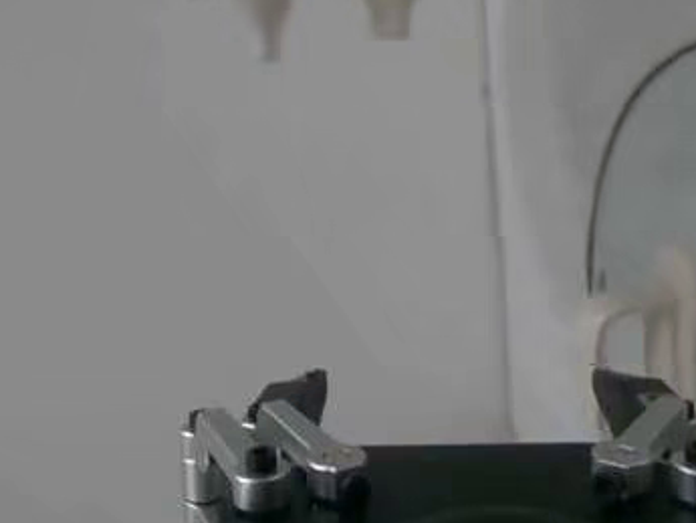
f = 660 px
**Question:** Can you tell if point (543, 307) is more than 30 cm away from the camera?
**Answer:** yes

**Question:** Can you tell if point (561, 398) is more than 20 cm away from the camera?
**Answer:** yes

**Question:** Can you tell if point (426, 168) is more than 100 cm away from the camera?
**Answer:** no

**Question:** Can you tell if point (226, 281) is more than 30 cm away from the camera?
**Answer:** yes

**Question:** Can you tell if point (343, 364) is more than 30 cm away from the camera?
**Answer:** yes

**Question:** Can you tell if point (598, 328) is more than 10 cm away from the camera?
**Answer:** yes

